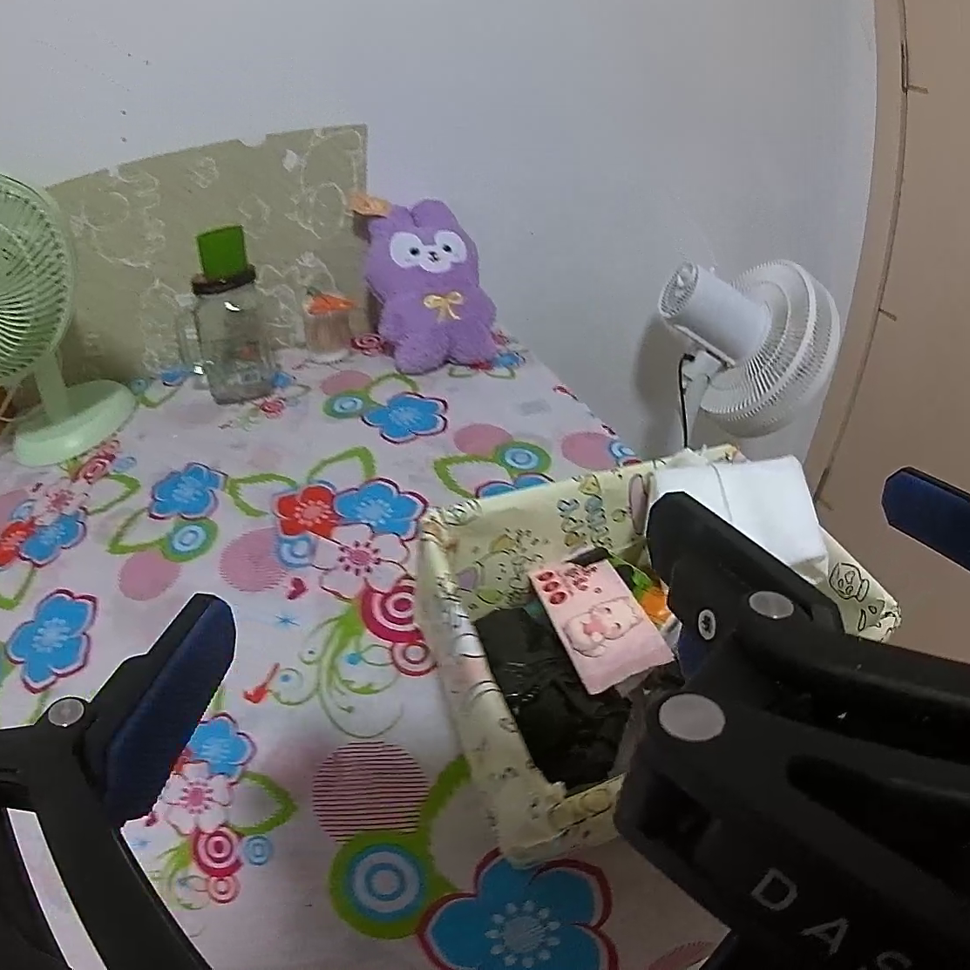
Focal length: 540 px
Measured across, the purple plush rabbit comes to 118 mm.
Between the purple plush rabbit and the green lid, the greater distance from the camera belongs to the purple plush rabbit.
